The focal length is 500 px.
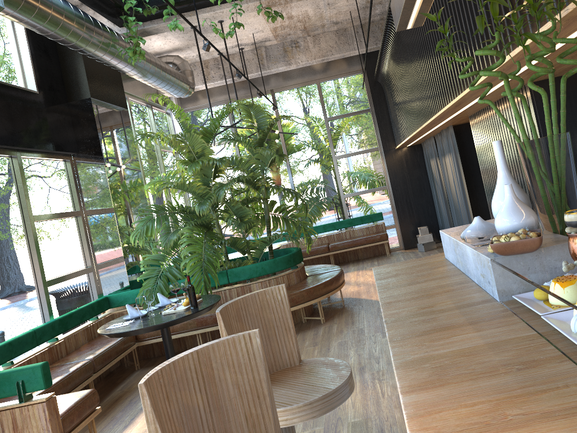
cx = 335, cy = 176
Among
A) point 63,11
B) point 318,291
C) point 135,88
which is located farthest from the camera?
point 135,88

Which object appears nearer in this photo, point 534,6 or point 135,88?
point 534,6

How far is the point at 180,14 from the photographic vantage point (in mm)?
4333

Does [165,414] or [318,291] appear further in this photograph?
[318,291]

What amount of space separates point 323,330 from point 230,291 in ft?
4.06

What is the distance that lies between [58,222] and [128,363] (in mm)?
1816

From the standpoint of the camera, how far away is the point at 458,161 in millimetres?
6762

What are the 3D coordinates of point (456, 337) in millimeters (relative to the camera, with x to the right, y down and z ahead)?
(350, 469, 1458)

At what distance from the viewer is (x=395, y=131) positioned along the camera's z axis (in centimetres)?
968

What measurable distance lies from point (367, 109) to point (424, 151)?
1484mm

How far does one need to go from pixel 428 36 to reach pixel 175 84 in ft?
14.1

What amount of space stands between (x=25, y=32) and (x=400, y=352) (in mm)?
5951

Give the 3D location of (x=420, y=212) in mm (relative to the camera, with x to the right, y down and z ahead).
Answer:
(1686, 719, 10053)

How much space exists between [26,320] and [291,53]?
6.34 meters

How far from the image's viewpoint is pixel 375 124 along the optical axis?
404 inches

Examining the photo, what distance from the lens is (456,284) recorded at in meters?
2.08

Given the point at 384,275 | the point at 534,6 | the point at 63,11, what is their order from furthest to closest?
the point at 63,11 > the point at 384,275 > the point at 534,6

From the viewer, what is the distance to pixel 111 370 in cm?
581

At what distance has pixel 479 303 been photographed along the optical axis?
1740 millimetres

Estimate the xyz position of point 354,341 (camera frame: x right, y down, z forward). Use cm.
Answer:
(19, 165, 499)

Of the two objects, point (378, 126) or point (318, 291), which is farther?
point (378, 126)

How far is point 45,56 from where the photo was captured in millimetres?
5947

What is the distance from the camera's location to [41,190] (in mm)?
5561
